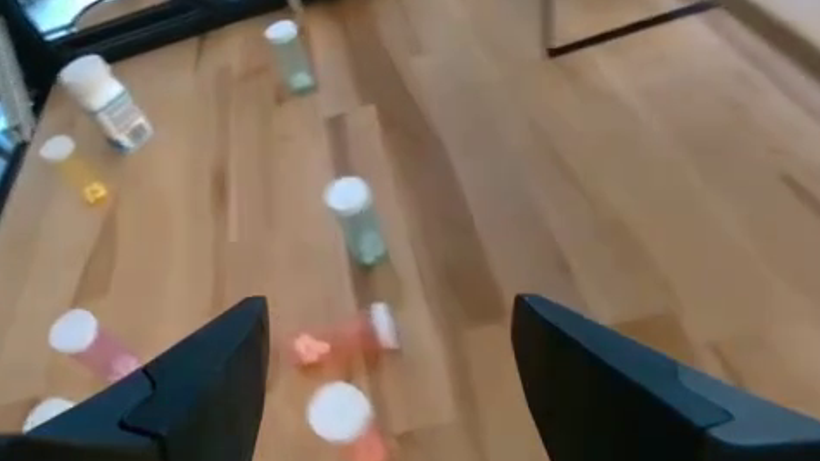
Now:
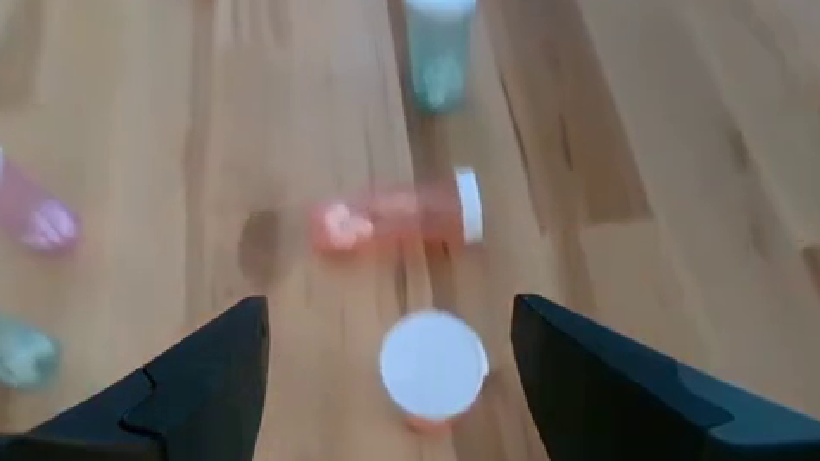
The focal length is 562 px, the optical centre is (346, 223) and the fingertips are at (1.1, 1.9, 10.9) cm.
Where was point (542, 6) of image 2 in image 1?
[438, 191]
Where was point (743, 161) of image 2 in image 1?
[569, 276]
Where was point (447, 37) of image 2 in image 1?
[365, 222]
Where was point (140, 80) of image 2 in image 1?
[180, 268]
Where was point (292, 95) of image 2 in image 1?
[277, 266]
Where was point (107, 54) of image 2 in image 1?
[160, 254]
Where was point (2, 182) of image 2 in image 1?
[99, 342]
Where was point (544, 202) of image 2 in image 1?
[438, 316]
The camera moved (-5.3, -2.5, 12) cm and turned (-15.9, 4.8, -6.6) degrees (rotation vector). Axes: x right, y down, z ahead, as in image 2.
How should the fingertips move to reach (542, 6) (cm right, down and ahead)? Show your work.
Same point in image 1: (438, 191)
Lens distortion: small
Without the rotation = (438, 191) rotated by (15.9, -4.8, 6.6) degrees = (406, 38)
Shift in x = 406 - 542 = -136 px
Pixels from centre = 406 - 346 = 60 px
Depth = (focal length · move right - pixels from centre · move ahead) / shift = (562 · (-5.3) - 60 · 12) / (-136) = (-2978.6 - 720) / (-136) = -3698.6 / (-136) = 27.2 cm
Right of the camera = (x - centre x) · depth / focal length = (542 - 346) · 27.2 / 562 = 9.5 cm
Down from the camera = (y - centre y) · depth / focal length = (6 - 223) · 27.2 / 562 = -10.5 cm
From the fingertips = (right, down, depth) - fingertips = (9.5, -10.5, 27.2) - (1.1, 1.9, 10.9) = (8.4, -12.4, 16.3) cm
Would closing now pinch that exact spot? no
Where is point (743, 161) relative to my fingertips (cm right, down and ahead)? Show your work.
Same point in image 1: (569, 276)
Lens distortion: small
Without the rotation = (569, 276) rotated by (15.9, -4.8, 6.6) degrees = (519, 142)
Shift in x = 519 - 743 = -224 px
Pixels from centre = 519 - 346 = 173 px
Depth = (focal length · move right - pixels from centre · move ahead) / shift = (562 · (-5.3) - 173 · 12) / (-224) = (-2978.6 - 2076) / (-224) = -5054.6 / (-224) = 22.6 cm
Right of the camera = (x - centre x) · depth / focal length = (743 - 346) · 22.6 / 562 = 16.0 cm
Down from the camera = (y - centre y) · depth / focal length = (161 - 223) · 22.6 / 562 = -2.5 cm
From the fingertips = (right, down, depth) - fingertips = (16.0, -2.5, 22.6) - (1.1, 1.9, 10.9) = (14.9, -4.4, 11.7) cm
Would closing now pinch that exact spot? no
